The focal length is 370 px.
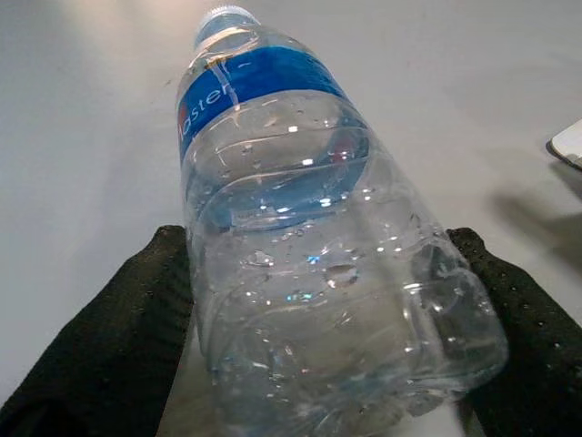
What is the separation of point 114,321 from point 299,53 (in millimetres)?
85

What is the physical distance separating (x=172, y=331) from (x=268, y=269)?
0.077 ft

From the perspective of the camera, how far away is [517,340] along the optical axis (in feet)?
0.21

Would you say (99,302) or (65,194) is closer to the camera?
(99,302)

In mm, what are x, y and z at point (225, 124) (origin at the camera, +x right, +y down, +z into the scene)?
(-16, -22, 90)

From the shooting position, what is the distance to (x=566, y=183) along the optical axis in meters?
0.11

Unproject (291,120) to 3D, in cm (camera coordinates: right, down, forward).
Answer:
(0.0, -2.3, 8.8)

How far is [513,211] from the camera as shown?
107mm

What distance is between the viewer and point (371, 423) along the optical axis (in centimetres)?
6.8

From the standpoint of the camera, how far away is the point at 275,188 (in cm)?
7.9

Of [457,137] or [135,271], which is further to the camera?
[457,137]

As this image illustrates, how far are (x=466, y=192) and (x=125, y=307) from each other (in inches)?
3.96

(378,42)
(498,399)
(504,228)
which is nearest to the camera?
(498,399)

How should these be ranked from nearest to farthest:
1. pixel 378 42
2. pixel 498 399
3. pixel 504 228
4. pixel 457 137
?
pixel 498 399 < pixel 504 228 < pixel 457 137 < pixel 378 42

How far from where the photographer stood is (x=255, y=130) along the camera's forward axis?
8.7 cm

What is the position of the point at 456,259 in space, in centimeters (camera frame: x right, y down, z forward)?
(3.4, 0.9, 7.3)

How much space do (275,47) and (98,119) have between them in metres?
0.09

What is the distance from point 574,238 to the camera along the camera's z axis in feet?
0.33

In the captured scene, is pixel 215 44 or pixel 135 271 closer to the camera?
pixel 135 271

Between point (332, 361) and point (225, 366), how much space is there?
2.0cm

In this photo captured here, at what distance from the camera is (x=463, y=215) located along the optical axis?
108mm

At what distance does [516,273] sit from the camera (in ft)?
0.24

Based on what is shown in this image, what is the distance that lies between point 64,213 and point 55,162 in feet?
0.10
